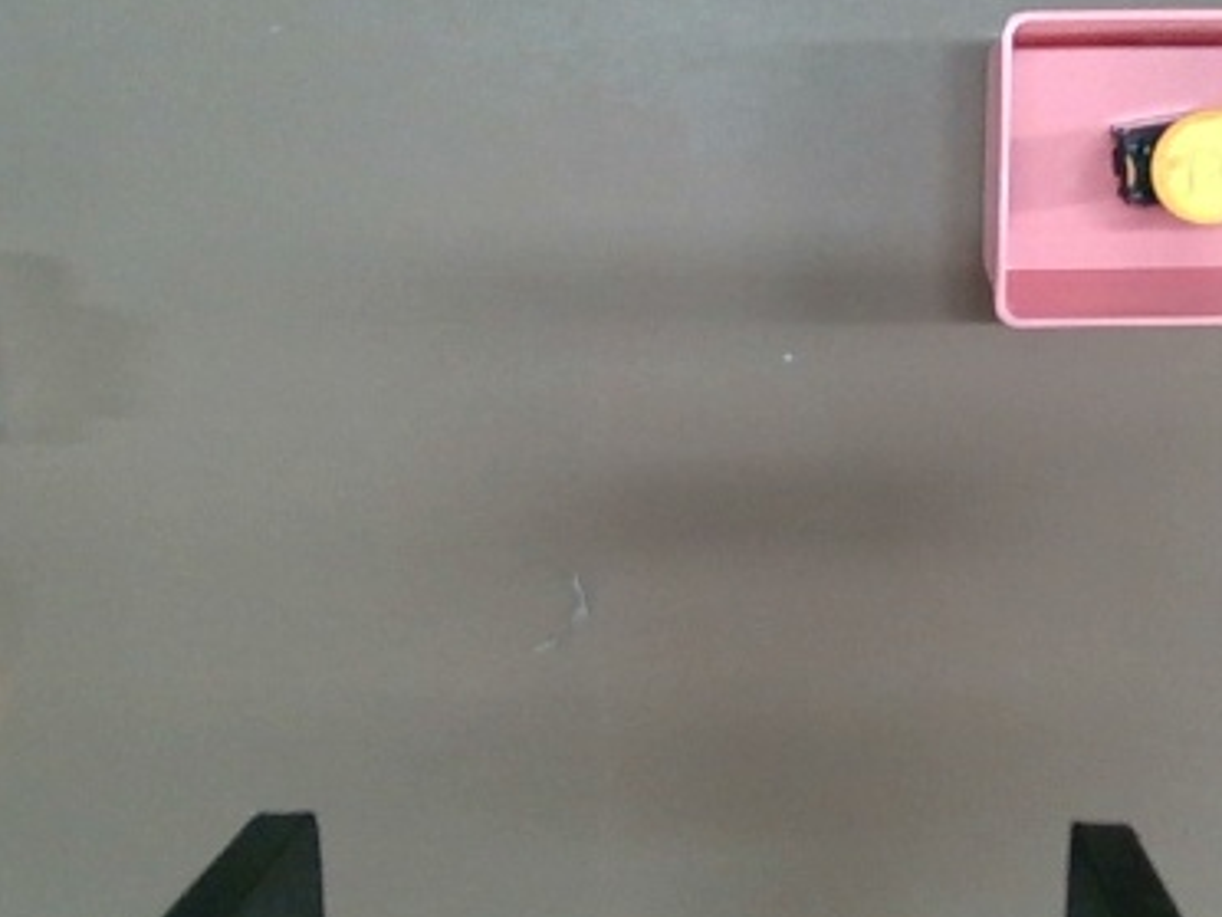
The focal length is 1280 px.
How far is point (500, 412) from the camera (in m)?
0.529
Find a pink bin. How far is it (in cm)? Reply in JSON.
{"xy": [1079, 258], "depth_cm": 51.9}
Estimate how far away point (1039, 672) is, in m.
0.566
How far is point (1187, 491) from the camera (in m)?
0.546
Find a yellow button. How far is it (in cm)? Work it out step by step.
Pixel: (1210, 156)
Edge pixels: (1201, 113), (1219, 220)
Size in the image = sqrt((1219 - 1201)**2 + (220 - 113)**2) = 109 px
Real size ~ 3.7 cm
Depth = focal length * real size / size in the image = 1280 * 3.7 / 109 = 43.4 cm
